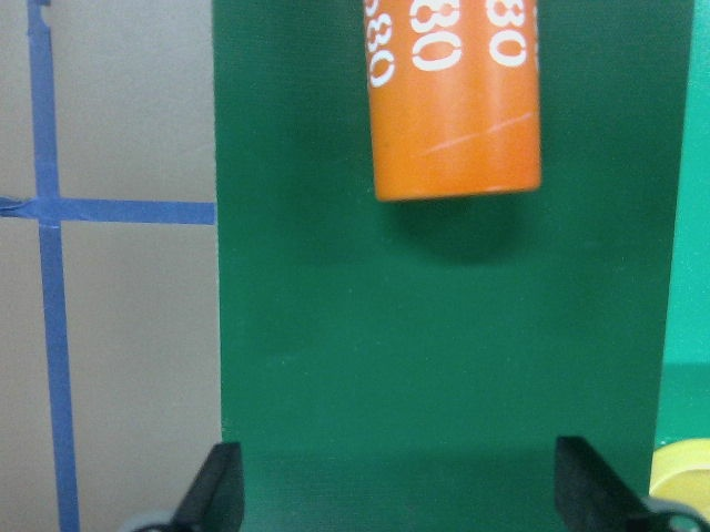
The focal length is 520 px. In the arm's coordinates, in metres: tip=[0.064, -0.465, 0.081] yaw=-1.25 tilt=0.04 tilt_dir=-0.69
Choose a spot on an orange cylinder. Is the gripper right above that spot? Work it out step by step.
Orange cylinder: at (452, 63)
Spot straight below the gripper: (390, 431)
Offset right in the image ≈ 0.013 m
Offset up in the image ≈ 0.108 m
Image right, in the arm's axes = (cos(yaw), sin(yaw)) = (cos(-1.25), sin(-1.25)) = (0.315, -0.949)
Image up, in the arm's axes = (-sin(yaw), cos(yaw)) = (0.949, 0.315)
Move = offset right × image right + offset up × image up = 0.013 × (0.315, -0.949) + 0.108 × (0.949, 0.315) = (0.107, 0.022) m
Goal = tip + move = (0.064, -0.465) + (0.107, 0.022) = (0.171, -0.443) m
Distance to move = √(0.107² + 0.022²) = 0.109 m
Lined up (within 0.02 m)? 0.109 ≥ 0.02, so no
